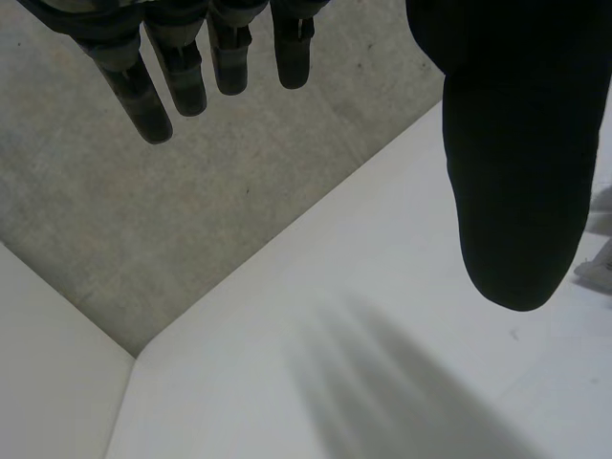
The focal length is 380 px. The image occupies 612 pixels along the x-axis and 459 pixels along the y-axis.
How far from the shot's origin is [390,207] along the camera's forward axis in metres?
0.498

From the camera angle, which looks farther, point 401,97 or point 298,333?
point 401,97

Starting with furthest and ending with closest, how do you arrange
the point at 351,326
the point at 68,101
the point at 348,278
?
the point at 68,101 → the point at 348,278 → the point at 351,326

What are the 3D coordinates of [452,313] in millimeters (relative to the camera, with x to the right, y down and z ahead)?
(109, 60, 280)

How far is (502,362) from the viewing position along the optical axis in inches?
8.79

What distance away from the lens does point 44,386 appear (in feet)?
1.505

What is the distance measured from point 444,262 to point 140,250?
1.728 feet

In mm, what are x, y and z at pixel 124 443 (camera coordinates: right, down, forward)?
(-219, 254, 448)

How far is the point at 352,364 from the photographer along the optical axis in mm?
304

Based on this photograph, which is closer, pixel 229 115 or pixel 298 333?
pixel 298 333

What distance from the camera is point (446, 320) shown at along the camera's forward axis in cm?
27.8

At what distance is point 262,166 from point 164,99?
19.4 cm

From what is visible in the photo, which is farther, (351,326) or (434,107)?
(434,107)

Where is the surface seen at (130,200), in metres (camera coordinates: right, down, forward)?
(-0.300, -0.055, 0.637)

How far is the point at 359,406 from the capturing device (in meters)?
0.265

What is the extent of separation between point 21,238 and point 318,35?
60.7cm

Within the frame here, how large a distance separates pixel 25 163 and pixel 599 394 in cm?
73.5

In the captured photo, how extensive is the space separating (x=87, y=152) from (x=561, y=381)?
671mm

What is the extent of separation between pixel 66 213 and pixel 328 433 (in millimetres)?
570

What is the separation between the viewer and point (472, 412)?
0.690ft

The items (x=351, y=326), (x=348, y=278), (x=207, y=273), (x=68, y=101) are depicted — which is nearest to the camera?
(x=351, y=326)

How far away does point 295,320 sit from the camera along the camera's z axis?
41.8 cm

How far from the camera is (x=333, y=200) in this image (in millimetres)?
673
